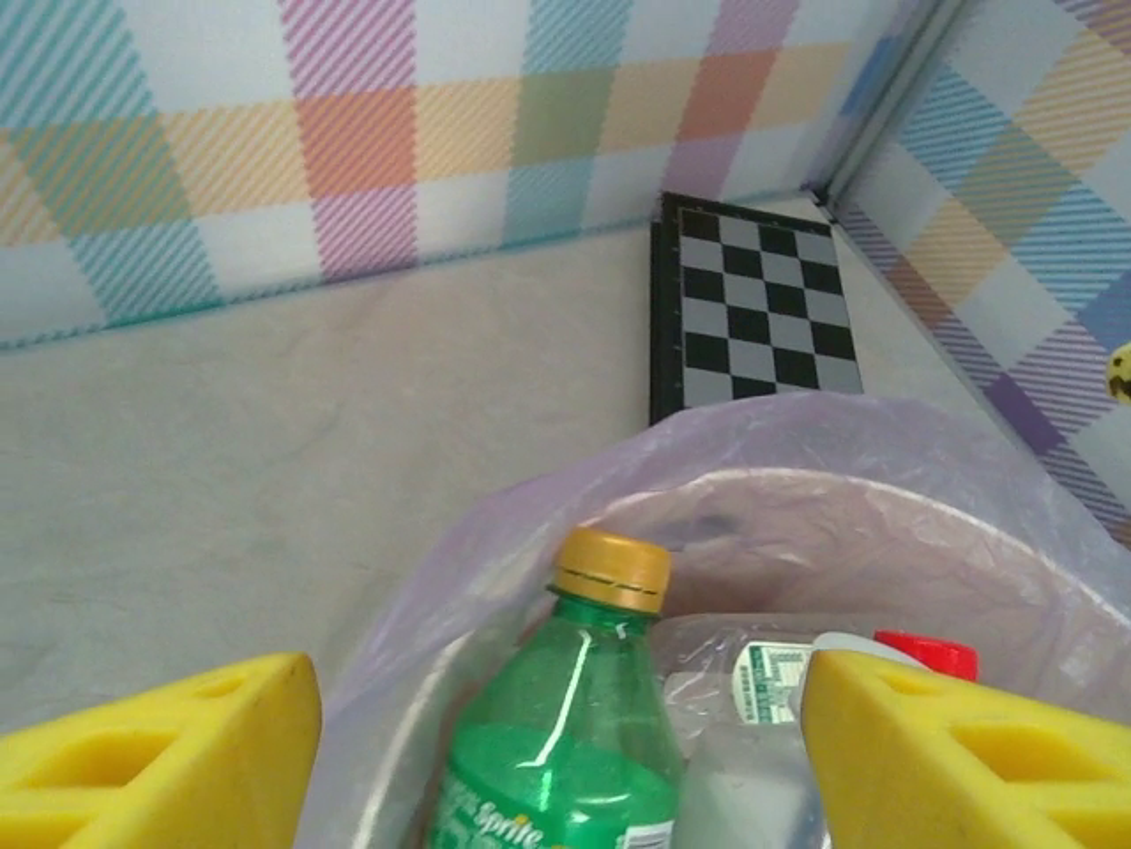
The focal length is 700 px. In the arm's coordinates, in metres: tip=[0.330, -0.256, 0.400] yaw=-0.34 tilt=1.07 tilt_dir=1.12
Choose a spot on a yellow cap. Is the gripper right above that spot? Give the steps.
Yellow cap: at (612, 568)
Spot straight below the gripper: (491, 778)
Gap right in the image ≈ 0.027 m
Gap up in the image ≈ 0.047 m
Image right, in the arm's axes = (cos(yaw), sin(yaw)) = (cos(-0.34), sin(-0.34)) = (0.943, -0.333)
Image up, in the arm's axes = (-sin(yaw), cos(yaw)) = (0.333, 0.943)
Move = gap right * image right + gap up * image up = 0.027 * (0.943, -0.333) + 0.047 * (0.333, 0.943) = (0.041, 0.035) m
New position = tip + move = (0.330, -0.256) + (0.041, 0.035) = (0.371, -0.221) m
Distance to move = sqrt(0.041^2 + 0.035^2) = 0.054 m
Lined up (within 0.02 m)? 0.054 >= 0.02, so no
